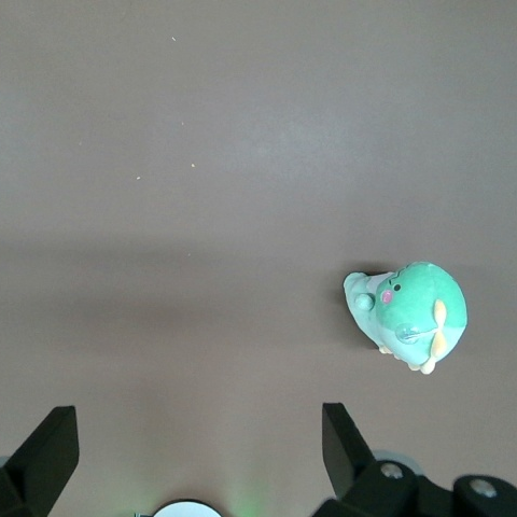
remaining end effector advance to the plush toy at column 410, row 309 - 31.1 cm.
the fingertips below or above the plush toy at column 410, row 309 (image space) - Below.
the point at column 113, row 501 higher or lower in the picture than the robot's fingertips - Lower.
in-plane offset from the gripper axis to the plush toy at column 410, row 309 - Right by 22.5 cm; down by 3.4 cm.
